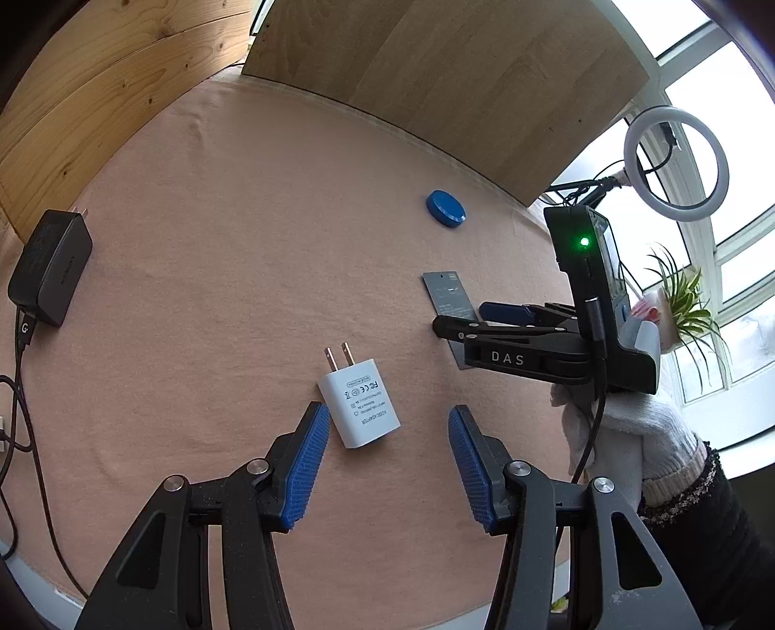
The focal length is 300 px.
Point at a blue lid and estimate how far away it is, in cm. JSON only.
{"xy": [445, 209], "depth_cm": 31.5}
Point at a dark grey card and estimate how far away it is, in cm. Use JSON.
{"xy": [450, 300], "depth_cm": 27.4}
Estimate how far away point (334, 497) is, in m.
0.162
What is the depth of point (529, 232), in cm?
44.5
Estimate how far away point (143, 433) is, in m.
0.120
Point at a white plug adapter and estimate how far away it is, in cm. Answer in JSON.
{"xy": [353, 392], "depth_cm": 17.2}
